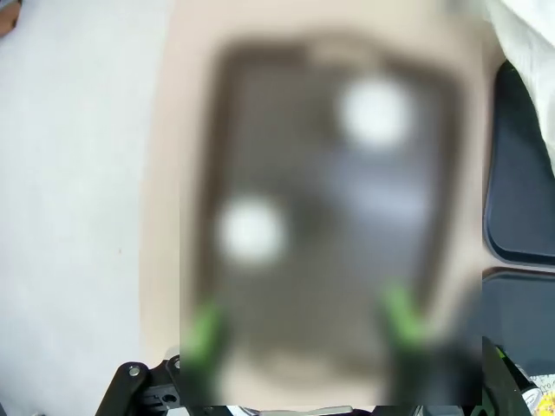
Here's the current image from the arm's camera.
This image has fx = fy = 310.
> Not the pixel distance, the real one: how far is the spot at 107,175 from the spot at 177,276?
roughly 17.3cm
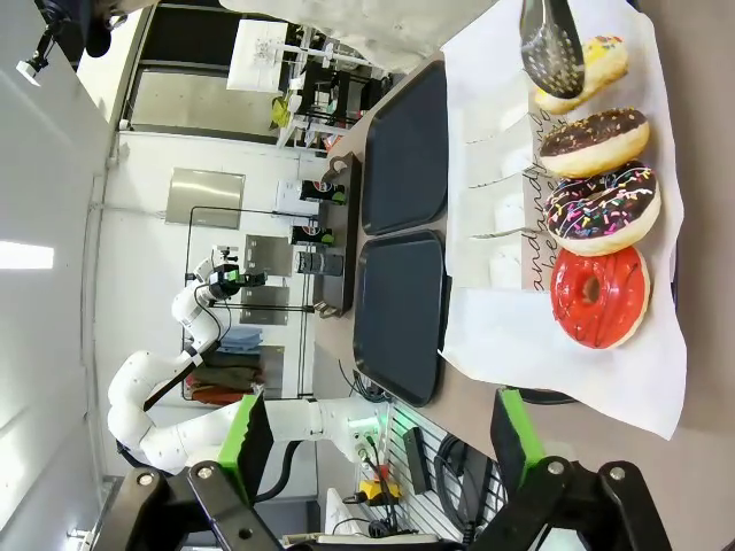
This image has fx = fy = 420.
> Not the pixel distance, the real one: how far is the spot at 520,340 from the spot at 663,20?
roughly 33.8cm
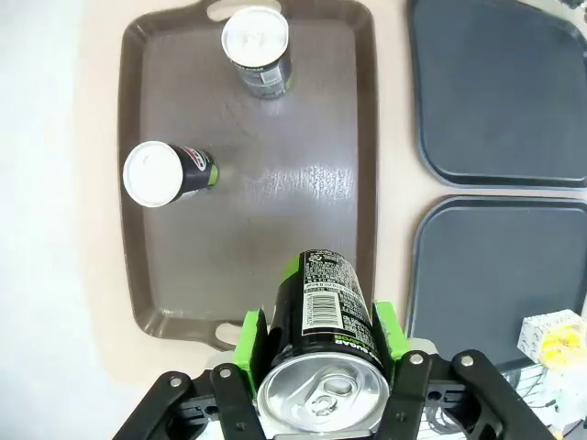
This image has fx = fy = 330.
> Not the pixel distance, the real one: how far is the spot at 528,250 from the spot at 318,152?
roughly 31.7cm
